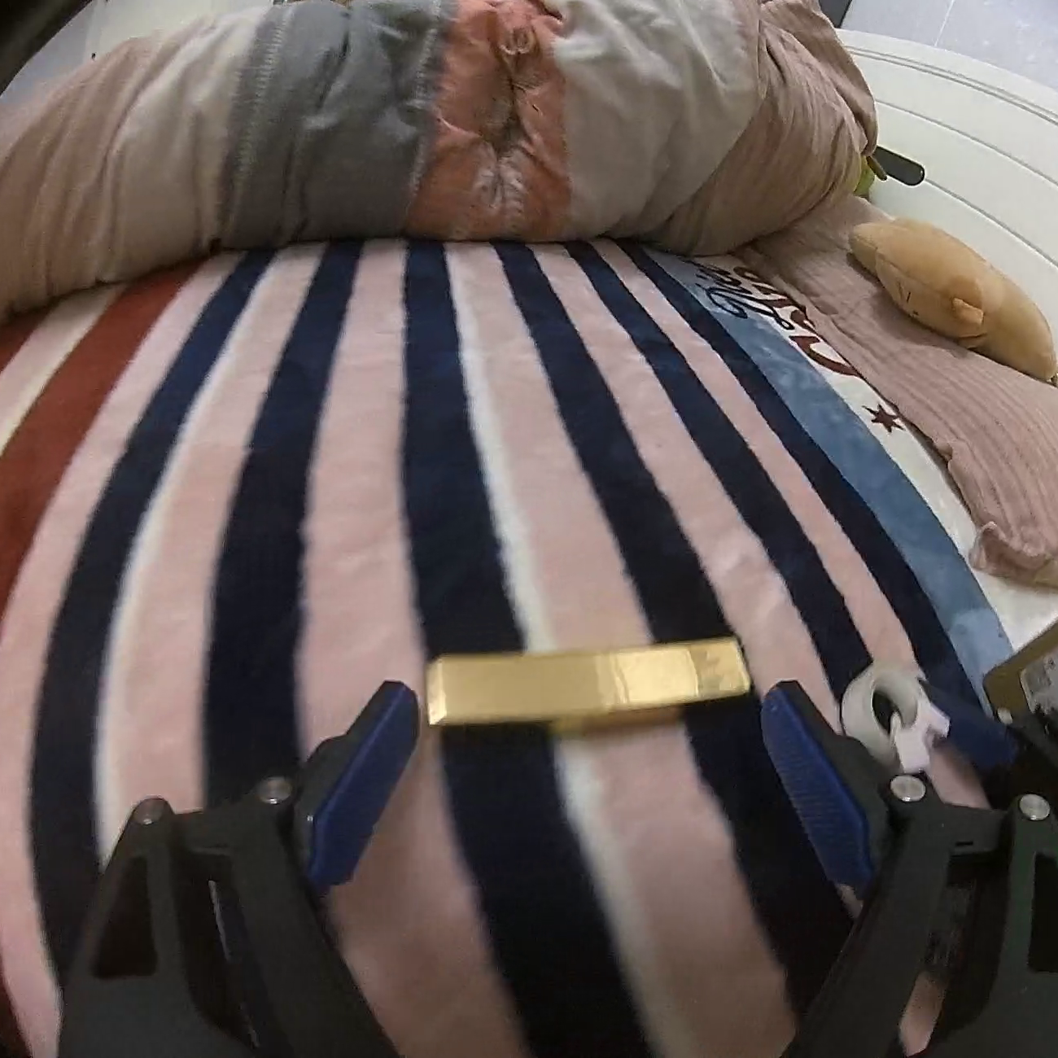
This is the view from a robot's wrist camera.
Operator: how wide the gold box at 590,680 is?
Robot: For the gold box at 590,680, the width is 2.0 centimeters.
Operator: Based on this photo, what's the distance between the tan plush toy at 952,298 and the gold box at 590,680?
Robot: Going straight from the tan plush toy at 952,298 to the gold box at 590,680 covers 41.3 centimeters.
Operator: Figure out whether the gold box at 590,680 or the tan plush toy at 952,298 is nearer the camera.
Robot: Weighing the tan plush toy at 952,298 against the gold box at 590,680 for camera distance, the nearer is the gold box.
